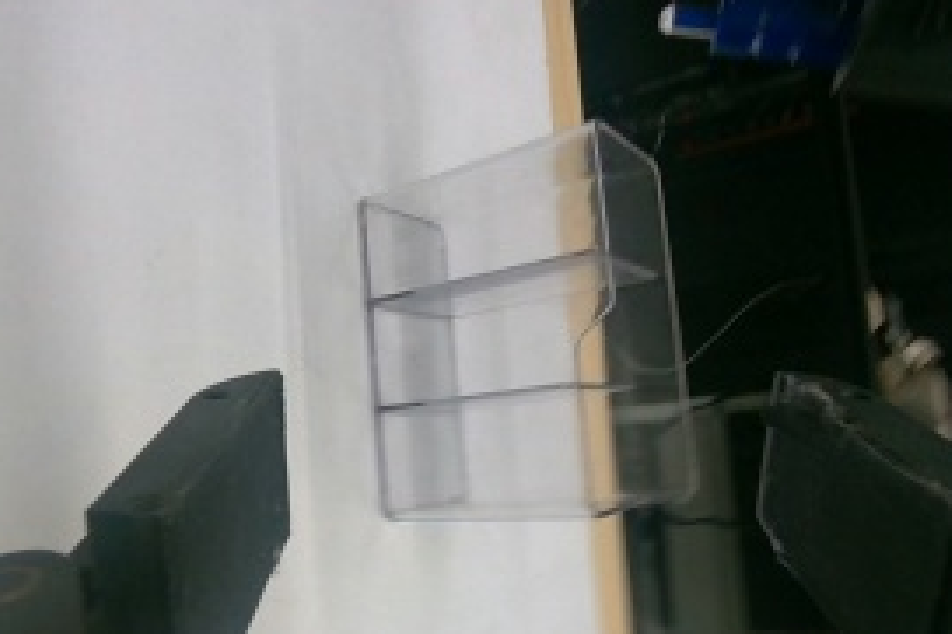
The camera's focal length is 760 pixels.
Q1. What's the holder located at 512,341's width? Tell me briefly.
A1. About 12.1 cm.

